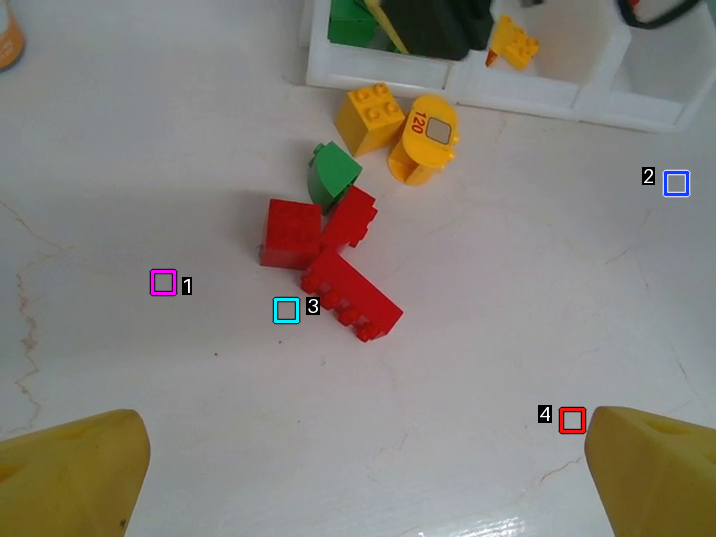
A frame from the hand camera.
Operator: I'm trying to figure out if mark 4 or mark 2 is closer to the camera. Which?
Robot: mark 4
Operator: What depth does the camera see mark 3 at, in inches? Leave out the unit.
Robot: 11.2
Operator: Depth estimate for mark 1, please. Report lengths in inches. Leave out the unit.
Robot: 10.5
